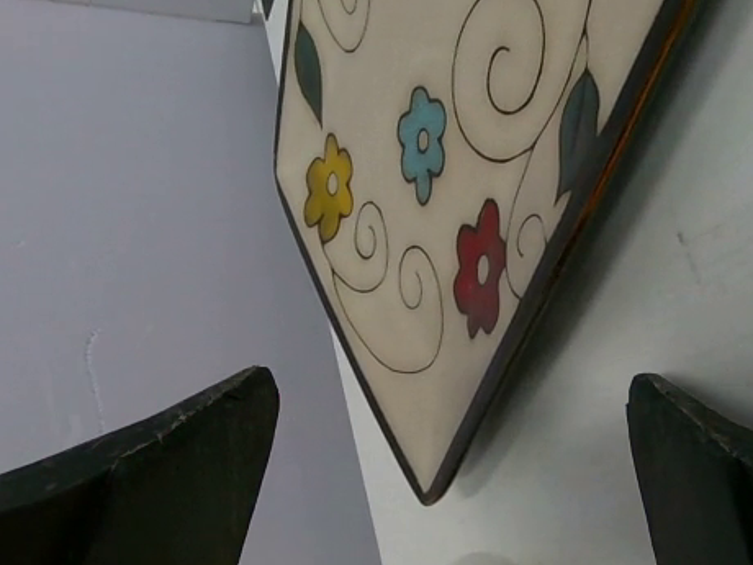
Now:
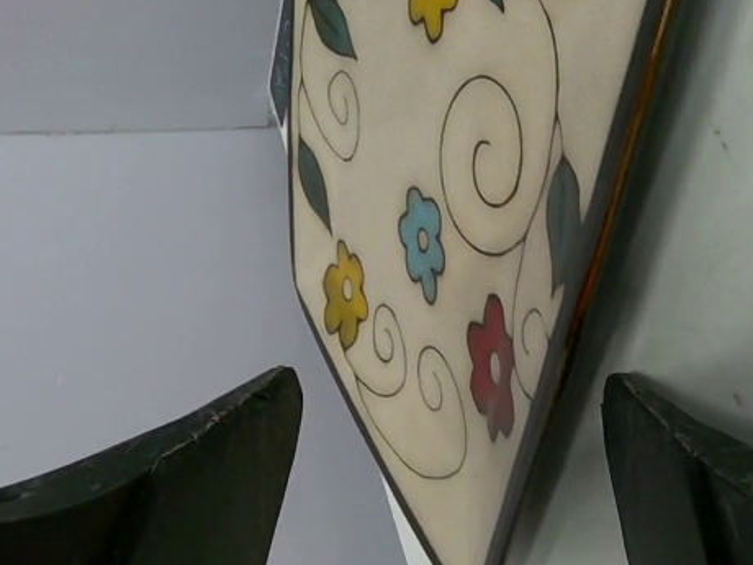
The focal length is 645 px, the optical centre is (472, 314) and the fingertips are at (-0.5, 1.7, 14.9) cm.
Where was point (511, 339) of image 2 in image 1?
[505, 243]
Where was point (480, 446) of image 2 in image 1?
[456, 344]
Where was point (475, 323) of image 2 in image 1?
[467, 226]
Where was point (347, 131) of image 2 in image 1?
[354, 21]
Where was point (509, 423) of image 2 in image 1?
[492, 322]
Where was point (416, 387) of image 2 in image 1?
[395, 284]
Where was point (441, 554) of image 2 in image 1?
[402, 443]
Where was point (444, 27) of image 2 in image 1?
out of view
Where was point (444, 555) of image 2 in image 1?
[405, 444]
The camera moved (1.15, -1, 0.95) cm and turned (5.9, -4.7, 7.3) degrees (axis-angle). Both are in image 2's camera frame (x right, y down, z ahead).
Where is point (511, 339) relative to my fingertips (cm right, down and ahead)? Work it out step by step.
Match in image 1: (505, 243)
Lens distortion: small
Without the rotation = (505, 243) rotated by (-5.9, 4.7, -7.3) degrees = (553, 302)
Shift in x = 553 - 511 = 42 px
Pixels from centre = 553 - 472 = 81 px
Depth = (focal length * move right - pixels from centre * move ahead) / shift = (645 * 1.15 - 81 * 0.95) / 42 = (741.75 - 76.95) / 42 = 664.8 / 42 = 15.8 cm
Right of the camera = (x - centre x) * depth / focal length = (511 - 472) * 15.8 / 645 = 1.0 cm
Down from the camera = (y - centre y) * depth / focal length = (339 - 314) * 15.8 / 645 = 0.6 cm
From the fingertips = (right, down, depth) - fingertips = (1.0, 0.6, 15.8) - (-0.5, 1.7, 14.9) = (1.5, -1.1, 0.9) cm
Would the fingertips close on that exact spot? maybe
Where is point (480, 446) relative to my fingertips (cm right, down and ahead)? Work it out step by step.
Match in image 1: (456, 344)
Lens distortion: small
Without the rotation = (456, 344) rotated by (-5.9, 4.7, -7.3) degrees = (517, 410)
Shift in x = 517 - 480 = 37 px
Pixels from centre = 517 - 472 = 45 px
Depth = (focal length * move right - pixels from centre * move ahead) / shift = (645 * 1.15 - 45 * 0.95) / 37 = (741.75 - 42.75) / 37 = 699 / 37 = 18.9 cm
Right of the camera = (x - centre x) * depth / focal length = (480 - 472) * 18.9 / 645 = 0.2 cm
Down from the camera = (y - centre y) * depth / focal length = (446 - 314) * 18.9 / 645 = 3.9 cm
From the fingertips = (right, down, depth) - fingertips = (0.2, 3.9, 18.9) - (-0.5, 1.7, 14.9) = (0.7, 2.2, 4.0) cm
Would the fingertips close on that exact spot? no
